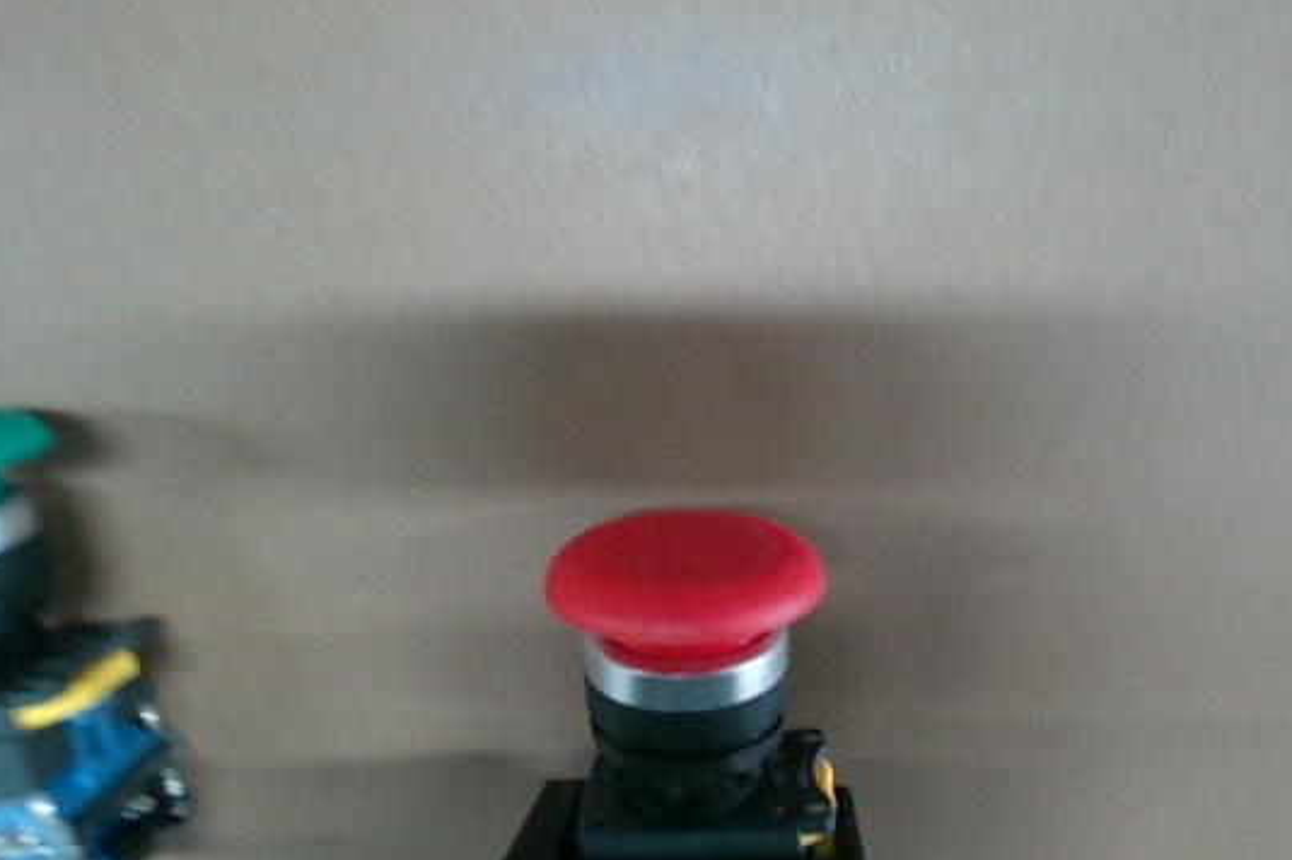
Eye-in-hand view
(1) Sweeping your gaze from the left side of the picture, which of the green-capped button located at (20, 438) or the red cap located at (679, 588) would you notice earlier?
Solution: the green-capped button
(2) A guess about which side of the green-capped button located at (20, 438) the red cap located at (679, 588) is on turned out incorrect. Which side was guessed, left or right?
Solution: left
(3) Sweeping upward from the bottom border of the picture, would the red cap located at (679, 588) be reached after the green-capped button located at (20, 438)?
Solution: no
